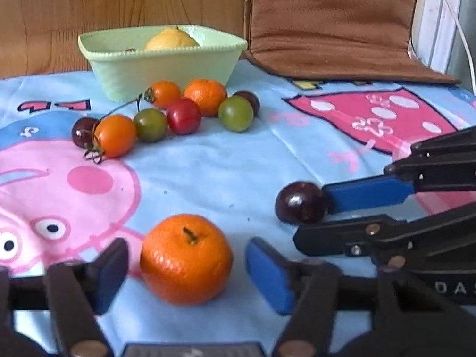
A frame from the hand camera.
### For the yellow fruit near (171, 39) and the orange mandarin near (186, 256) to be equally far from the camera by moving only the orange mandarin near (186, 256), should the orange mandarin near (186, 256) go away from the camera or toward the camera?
away from the camera

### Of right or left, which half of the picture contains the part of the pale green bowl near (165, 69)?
left

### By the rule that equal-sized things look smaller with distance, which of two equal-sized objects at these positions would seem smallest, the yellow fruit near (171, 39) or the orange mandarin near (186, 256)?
the yellow fruit

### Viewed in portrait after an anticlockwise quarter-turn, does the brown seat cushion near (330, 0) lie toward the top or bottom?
top

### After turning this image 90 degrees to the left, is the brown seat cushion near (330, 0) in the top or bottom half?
top

